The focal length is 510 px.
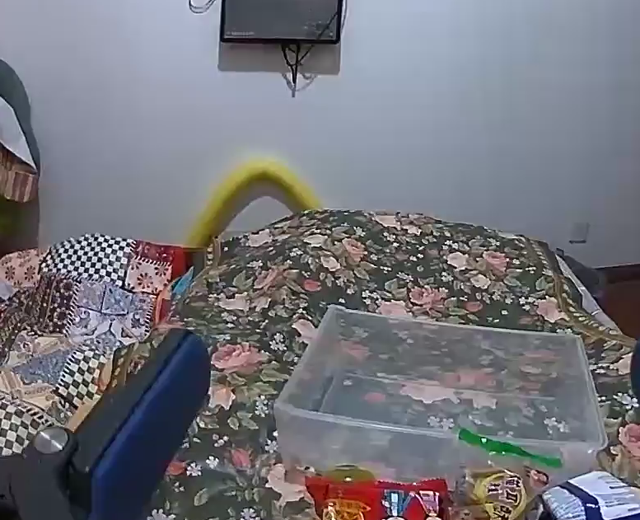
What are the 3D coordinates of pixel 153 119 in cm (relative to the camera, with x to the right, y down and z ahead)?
(-59.4, -46.4, 165.2)

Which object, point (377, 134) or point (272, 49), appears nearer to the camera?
point (272, 49)

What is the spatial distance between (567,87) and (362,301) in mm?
1430

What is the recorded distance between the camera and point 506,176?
181.0 centimetres

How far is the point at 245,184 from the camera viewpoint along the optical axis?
1.742 meters

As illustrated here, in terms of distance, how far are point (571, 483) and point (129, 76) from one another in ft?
5.646

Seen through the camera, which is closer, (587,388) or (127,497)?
(127,497)

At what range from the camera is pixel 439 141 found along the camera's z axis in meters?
1.742

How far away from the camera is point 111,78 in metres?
1.589

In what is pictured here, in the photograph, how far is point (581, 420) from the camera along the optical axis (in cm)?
38.2

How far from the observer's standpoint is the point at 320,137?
171.3 centimetres

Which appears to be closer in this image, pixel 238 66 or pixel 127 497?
pixel 127 497

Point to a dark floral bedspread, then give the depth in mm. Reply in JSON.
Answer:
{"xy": [420, 265], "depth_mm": 885}

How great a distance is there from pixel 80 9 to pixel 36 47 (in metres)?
0.220

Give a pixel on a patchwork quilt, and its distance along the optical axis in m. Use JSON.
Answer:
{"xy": [33, 322], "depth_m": 0.941}

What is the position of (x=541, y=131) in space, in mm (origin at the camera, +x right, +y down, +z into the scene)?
(835, -481, 1743)

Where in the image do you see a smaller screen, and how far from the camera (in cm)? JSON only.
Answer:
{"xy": [283, 1], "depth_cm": 145.6}

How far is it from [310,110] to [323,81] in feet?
0.360

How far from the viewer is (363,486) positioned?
0.948 ft

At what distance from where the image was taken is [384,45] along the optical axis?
159.7cm
